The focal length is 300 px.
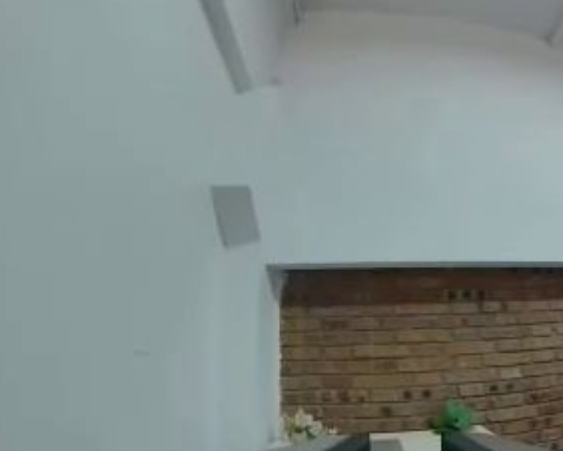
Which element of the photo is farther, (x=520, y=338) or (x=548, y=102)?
(x=548, y=102)

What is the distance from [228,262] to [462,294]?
3.144ft

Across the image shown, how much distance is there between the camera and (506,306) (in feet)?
3.24

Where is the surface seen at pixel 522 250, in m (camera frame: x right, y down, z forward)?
(0.940, 0.066, 0.936)

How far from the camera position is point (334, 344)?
114.3 centimetres

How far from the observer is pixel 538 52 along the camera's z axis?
140.0 centimetres

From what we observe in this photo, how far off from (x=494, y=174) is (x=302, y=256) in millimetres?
910

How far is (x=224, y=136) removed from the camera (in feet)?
4.10

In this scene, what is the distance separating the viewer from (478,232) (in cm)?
101.9

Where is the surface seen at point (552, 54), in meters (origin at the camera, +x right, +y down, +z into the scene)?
(1.614, -1.275, 1.376)

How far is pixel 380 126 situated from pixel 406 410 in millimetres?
1251

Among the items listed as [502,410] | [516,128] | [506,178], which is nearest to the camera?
[502,410]

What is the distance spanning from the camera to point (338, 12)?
6.058 feet

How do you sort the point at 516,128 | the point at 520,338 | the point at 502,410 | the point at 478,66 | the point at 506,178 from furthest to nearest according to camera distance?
1. the point at 478,66
2. the point at 516,128
3. the point at 506,178
4. the point at 520,338
5. the point at 502,410

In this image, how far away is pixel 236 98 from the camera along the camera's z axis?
134.7 cm

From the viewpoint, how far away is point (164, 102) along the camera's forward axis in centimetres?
91.7

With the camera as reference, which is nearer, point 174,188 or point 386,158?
point 174,188

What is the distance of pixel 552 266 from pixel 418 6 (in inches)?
70.47

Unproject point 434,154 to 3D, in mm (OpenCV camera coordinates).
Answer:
(644, -340, 1216)

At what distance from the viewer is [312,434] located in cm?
90.0

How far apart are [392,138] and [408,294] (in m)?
0.71

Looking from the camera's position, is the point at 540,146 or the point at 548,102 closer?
the point at 540,146

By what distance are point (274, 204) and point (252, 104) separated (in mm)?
428
